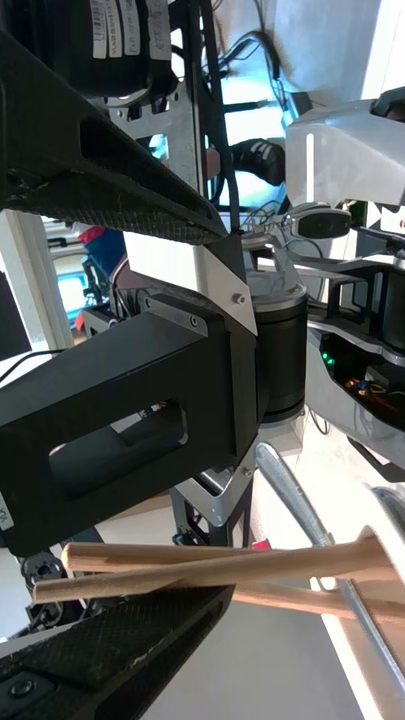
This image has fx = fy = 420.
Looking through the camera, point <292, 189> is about 782 mm away.
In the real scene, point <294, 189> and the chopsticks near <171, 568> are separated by 778 mm, point to point.
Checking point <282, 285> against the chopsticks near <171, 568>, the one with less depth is the chopsticks near <171, 568>.
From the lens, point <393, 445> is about 610 mm away.
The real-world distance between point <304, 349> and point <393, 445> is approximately 228 mm.
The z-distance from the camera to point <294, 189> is 771 mm.
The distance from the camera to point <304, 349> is 513 mm.
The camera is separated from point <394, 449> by 611 mm.
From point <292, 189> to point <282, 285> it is 366 mm.
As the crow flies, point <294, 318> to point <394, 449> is 283 mm.
